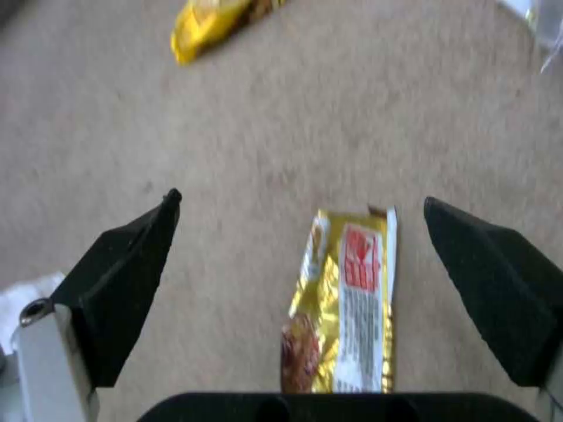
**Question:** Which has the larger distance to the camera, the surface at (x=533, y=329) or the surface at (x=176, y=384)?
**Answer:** the surface at (x=176, y=384)

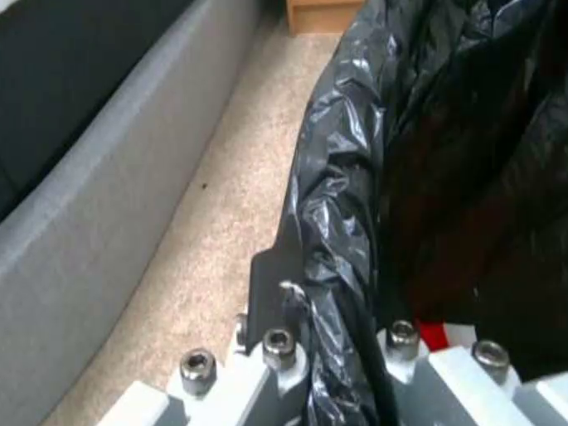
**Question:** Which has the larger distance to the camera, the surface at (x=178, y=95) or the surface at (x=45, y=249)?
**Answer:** the surface at (x=178, y=95)

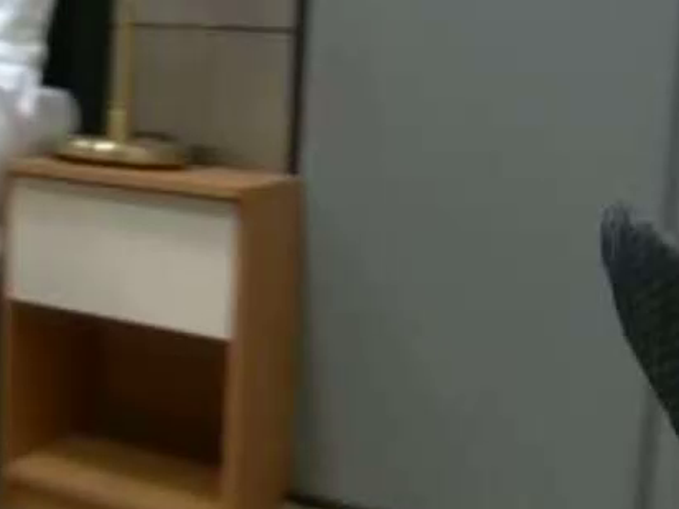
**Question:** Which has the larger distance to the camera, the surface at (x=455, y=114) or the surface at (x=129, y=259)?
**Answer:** the surface at (x=455, y=114)

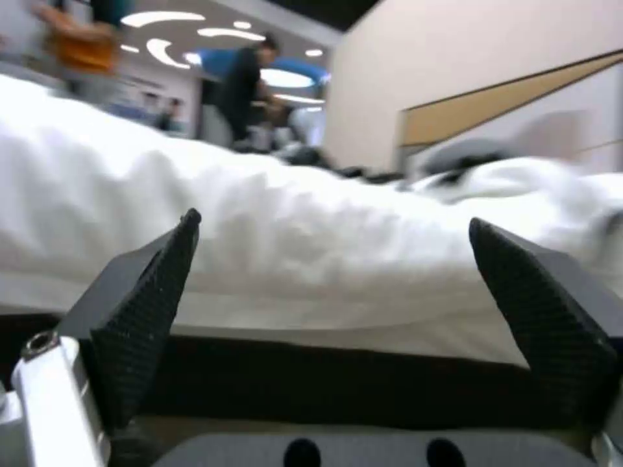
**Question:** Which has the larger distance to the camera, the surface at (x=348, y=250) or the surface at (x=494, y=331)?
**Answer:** the surface at (x=494, y=331)

